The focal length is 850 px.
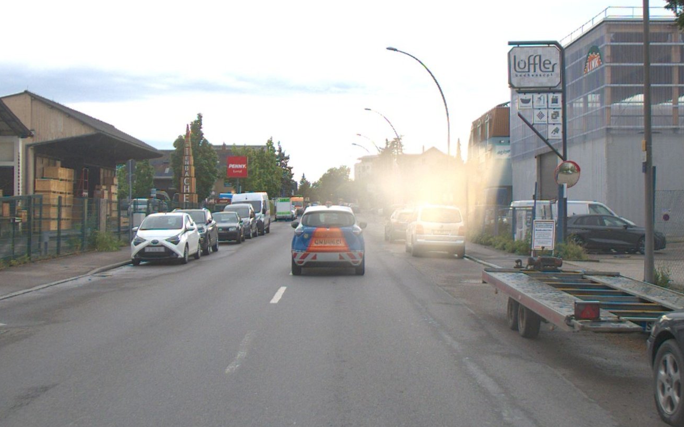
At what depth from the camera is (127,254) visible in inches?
1110

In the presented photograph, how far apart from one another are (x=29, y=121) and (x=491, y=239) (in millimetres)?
26703

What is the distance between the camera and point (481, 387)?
24.7 ft

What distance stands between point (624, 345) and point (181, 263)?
17.3 m

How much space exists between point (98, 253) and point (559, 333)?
20185 mm

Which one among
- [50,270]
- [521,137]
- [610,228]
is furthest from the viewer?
[521,137]

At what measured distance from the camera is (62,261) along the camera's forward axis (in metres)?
23.9

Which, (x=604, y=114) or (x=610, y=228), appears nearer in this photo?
(x=610, y=228)

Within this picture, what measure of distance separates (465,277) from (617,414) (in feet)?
42.3

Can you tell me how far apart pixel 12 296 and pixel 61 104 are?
3781 cm

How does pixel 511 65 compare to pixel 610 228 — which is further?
pixel 610 228

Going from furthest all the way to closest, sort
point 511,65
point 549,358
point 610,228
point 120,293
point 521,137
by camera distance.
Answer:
point 521,137 → point 610,228 → point 511,65 → point 120,293 → point 549,358

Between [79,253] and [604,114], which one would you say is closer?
[79,253]

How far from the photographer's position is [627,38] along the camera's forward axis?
180 ft

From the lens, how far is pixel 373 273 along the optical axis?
66.0 ft

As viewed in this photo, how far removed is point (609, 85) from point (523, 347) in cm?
4508

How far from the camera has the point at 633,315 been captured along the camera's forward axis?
911 centimetres

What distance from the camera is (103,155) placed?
2348 inches

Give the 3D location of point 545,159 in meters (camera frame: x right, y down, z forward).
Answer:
(16.22, -4.08, 67.58)

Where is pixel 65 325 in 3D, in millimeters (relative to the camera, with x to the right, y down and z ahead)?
(-3825, 1472, 11759)

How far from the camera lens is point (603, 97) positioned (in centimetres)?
5185

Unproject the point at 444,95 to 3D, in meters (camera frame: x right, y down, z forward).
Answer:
(5.70, -6.26, 47.29)

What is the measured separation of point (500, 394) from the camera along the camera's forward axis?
727 cm
